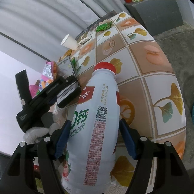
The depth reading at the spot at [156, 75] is 12 cm.
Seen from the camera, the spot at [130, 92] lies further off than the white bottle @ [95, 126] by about 5 cm.
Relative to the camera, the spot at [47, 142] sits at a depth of 7 cm.
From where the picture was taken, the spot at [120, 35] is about 22 cm away.
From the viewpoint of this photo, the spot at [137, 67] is 15 cm away.
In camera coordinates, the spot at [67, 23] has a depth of 77 cm.
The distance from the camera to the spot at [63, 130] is 9 cm.
